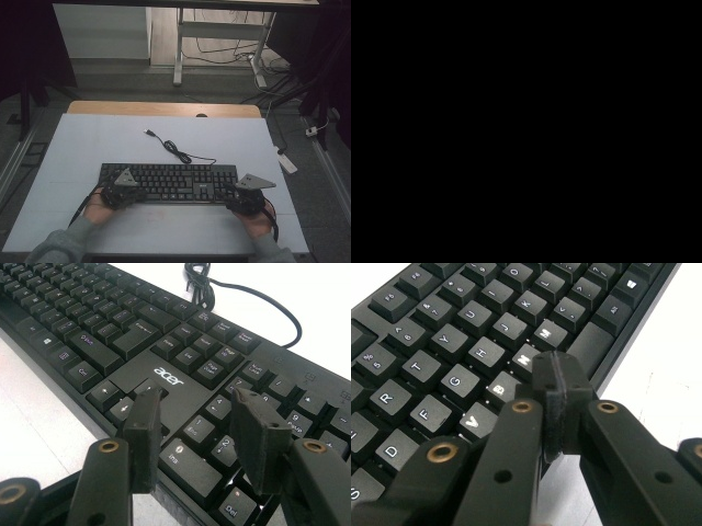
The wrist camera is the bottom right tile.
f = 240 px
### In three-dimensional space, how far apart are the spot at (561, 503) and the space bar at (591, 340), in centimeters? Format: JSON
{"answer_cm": 8.1}

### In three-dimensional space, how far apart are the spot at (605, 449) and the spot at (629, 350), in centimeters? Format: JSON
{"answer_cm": 9.7}

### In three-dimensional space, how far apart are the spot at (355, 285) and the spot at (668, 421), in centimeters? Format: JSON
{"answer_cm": 20.8}

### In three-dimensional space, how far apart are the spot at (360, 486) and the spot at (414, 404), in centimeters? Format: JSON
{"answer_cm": 3.6}

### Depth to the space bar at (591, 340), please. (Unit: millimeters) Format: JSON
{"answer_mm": 122}

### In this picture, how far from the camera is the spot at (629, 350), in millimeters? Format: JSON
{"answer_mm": 142}

